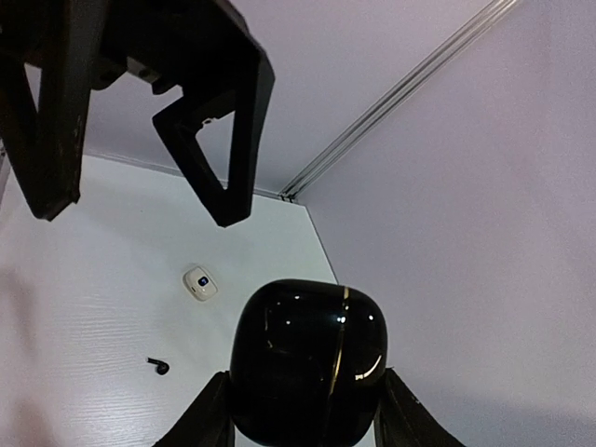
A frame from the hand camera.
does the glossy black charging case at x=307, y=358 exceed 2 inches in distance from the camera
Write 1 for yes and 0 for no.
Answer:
1
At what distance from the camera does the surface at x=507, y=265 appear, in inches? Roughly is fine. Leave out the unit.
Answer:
20
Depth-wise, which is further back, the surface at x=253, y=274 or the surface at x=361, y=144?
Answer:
surface at x=361, y=144
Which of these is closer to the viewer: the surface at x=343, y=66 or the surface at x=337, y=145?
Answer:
surface at x=343, y=66
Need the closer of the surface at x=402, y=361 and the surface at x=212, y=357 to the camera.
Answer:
surface at x=212, y=357
